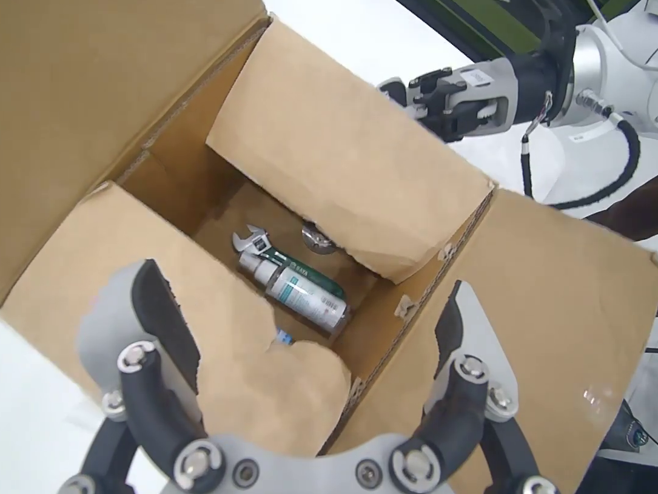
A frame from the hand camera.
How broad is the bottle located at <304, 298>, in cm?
Approximately 3.7 centimetres.
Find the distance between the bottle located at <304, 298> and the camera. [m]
Approximately 0.314 metres.
